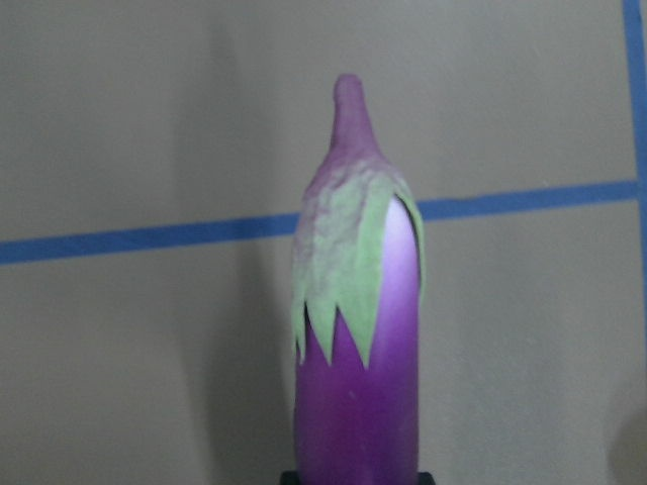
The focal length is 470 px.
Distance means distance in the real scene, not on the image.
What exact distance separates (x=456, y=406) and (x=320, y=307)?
18.8 centimetres

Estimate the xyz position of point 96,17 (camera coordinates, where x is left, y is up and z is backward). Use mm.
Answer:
(119, 119, -245)

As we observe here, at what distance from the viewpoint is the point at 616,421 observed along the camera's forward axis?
27.9 centimetres

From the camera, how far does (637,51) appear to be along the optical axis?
267mm

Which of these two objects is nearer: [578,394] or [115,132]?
[115,132]

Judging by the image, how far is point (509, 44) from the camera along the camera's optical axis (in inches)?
10.29

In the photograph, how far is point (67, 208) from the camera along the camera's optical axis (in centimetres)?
24.9

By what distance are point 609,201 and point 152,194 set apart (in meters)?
0.258

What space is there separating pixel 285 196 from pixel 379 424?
0.159 m

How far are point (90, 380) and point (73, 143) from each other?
0.419 feet

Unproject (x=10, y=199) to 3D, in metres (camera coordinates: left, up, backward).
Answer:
(0.165, 0.024, -0.247)

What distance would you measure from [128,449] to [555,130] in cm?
29.9

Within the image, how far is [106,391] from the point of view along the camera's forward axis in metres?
0.257

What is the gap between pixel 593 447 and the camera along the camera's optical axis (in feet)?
0.915

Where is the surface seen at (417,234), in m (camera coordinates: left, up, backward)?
(-0.024, 0.003, -0.122)

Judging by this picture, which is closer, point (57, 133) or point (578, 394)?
point (57, 133)

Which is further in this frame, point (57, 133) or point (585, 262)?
point (585, 262)

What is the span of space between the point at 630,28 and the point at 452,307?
0.620ft

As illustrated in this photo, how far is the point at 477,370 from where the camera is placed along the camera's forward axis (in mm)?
270

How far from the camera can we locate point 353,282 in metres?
0.115

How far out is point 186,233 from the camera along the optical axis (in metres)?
0.254
